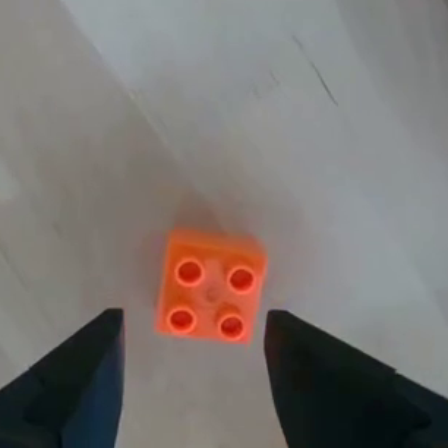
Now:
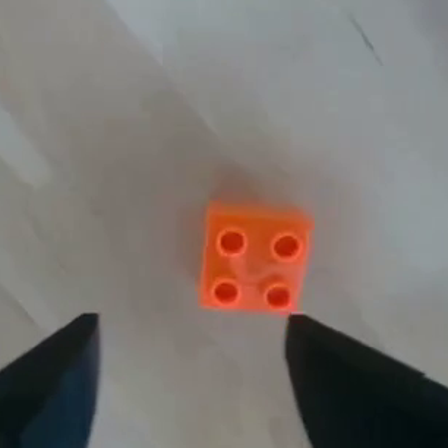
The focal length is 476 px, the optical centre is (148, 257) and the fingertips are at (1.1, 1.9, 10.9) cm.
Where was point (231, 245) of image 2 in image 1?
[189, 274]
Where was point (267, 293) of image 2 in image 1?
[221, 322]
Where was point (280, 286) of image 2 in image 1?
[234, 316]
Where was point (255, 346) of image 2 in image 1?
[208, 373]
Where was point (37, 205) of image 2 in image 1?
[4, 223]
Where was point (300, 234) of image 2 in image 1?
[255, 268]
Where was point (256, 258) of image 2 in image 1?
[212, 288]
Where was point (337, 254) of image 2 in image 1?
[290, 287]
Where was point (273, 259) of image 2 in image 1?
[228, 290]
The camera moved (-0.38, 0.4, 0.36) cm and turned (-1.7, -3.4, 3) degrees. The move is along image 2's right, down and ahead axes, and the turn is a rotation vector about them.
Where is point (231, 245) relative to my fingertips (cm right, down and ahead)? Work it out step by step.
Match in image 1: (189, 274)
Lens distortion: small
With the camera's turn undone = (189, 274) rotated by (1.7, 3.4, -3) degrees = (218, 257)
Disparity in x = 218 - 231 = -13 px
Pixels from centre = 218 - 148 = 70 px
Depth = (focal length * move right - pixels from centre * move ahead) / disparity = (476 * (-0.38) - 70 * 0.36) / (-13) = (-180.88 - 25.2) / (-13) = -206.08 / (-13) = 15.9 cm
Right of the camera = (x - centre x) * depth / focal length = (231 - 148) * 15.9 / 476 = 2.8 cm
Down from the camera = (y - centre y) * depth / focal length = (245 - 257) * 15.9 / 476 = -0.4 cm
From the fingertips = (right, down, depth) - fingertips = (2.8, -0.4, 15.9) - (1.1, 1.9, 10.9) = (1.7, -2.3, 5.0) cm
Is that point where the fingertips would close? no
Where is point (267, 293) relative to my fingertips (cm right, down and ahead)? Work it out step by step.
Match in image 1: (221, 322)
Lens distortion: small
With the camera's turn undone = (221, 322) rotated by (1.7, 3.4, -3) degrees = (253, 304)
Disparity in x = 253 - 267 = -14 px
Pixels from centre = 253 - 148 = 105 px
Depth = (focal length * move right - pixels from centre * move ahead) / disparity = (476 * (-0.38) - 105 * 0.36) / (-14) = (-180.88 - 37.8) / (-14) = -218.68 / (-14) = 15.6 cm
Right of the camera = (x - centre x) * depth / focal length = (267 - 148) * 15.6 / 476 = 3.9 cm
Down from the camera = (y - centre y) * depth / focal length = (293 - 257) * 15.6 / 476 = 1.2 cm
From the fingertips = (right, down, depth) - fingertips = (3.9, 1.2, 15.6) - (1.1, 1.9, 10.9) = (2.8, -0.7, 4.7) cm
Is that point where the fingertips would close? no
